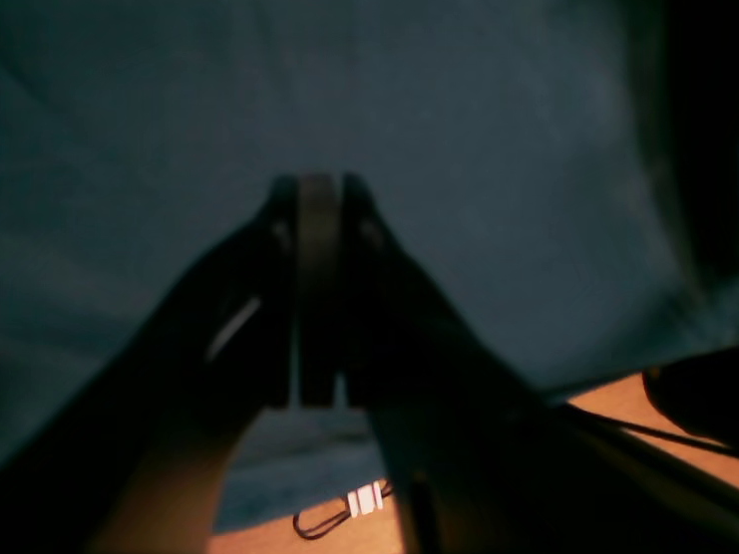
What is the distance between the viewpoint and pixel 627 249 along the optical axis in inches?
8.07

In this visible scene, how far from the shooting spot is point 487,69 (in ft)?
0.60

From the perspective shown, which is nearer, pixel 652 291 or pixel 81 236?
pixel 81 236

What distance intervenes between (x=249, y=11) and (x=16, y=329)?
0.12 metres

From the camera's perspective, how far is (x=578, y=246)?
0.20 metres

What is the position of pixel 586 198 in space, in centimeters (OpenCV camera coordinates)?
(7.6, -2.8, 19.8)

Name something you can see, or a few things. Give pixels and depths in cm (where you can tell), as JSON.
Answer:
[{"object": "teal table cloth", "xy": [168, 79], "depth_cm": 15.4}, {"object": "binder clip", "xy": [366, 499]}]

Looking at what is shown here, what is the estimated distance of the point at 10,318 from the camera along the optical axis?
14.9cm

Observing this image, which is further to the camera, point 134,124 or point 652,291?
point 652,291

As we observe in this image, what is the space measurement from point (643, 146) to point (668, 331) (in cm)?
6.9

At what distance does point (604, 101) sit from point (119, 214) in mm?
167

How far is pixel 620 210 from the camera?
202 mm

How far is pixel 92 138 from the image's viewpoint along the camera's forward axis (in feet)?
0.49

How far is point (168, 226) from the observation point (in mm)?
159

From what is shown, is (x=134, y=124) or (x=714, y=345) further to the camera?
(x=714, y=345)

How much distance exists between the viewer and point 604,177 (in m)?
0.20

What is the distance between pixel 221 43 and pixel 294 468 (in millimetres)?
138

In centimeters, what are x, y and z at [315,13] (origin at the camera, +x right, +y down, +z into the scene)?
(-1.7, -8.2, 16.5)
